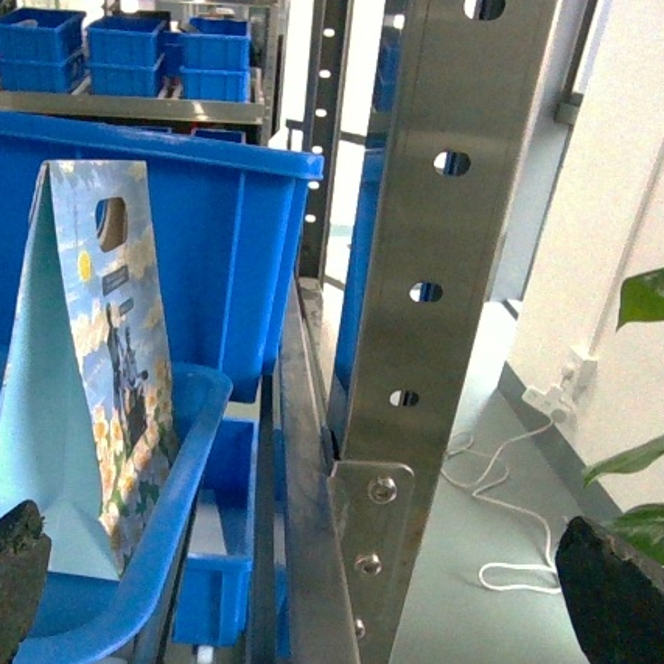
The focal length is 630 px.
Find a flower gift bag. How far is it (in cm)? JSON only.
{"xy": [84, 443], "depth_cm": 23.4}
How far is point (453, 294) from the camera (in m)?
0.242
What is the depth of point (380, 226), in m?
0.230
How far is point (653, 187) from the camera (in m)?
1.257
